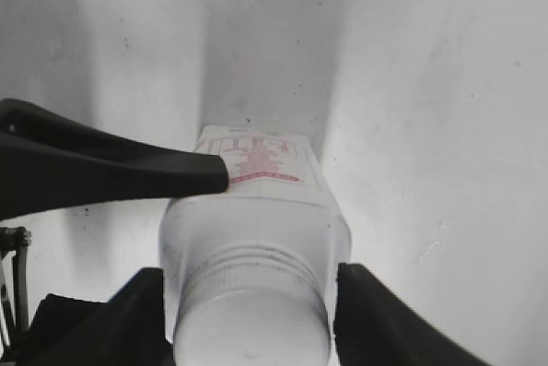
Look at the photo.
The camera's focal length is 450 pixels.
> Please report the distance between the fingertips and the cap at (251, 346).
0.016m
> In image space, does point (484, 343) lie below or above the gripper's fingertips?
below
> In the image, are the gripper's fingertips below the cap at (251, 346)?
no
